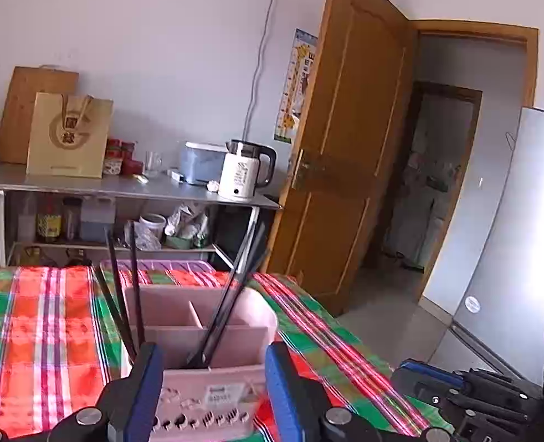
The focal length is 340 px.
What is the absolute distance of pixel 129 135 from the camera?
1482 mm

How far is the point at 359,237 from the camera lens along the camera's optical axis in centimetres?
203.3

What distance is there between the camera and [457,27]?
1514mm

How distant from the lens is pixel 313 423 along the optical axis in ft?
0.244

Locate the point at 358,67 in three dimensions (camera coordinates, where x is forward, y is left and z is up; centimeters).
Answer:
(153.8, -45.0, 76.2)

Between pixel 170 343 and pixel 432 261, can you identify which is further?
pixel 432 261

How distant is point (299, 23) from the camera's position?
5.735 feet

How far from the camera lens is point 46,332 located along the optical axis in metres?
0.373

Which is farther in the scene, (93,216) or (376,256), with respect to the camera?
(376,256)

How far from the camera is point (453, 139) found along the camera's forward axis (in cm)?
321.5

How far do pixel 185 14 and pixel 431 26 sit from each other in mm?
1412

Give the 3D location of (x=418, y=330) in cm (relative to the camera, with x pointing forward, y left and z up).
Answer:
(238.5, -117.0, -80.7)

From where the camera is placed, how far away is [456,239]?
2.688 m

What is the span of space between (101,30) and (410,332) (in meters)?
2.708

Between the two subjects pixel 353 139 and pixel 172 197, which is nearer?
pixel 172 197

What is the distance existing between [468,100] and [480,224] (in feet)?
3.691

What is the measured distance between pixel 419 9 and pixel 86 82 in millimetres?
1947

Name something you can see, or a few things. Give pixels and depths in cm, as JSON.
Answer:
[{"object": "wooden door", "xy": [347, 142], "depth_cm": 165.7}, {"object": "plaid tablecloth", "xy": [0, 347], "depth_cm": 30.9}, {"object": "pink divided utensil holder", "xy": [203, 407], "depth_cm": 28.8}, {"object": "white kettle", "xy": [242, 174], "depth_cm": 135.5}]
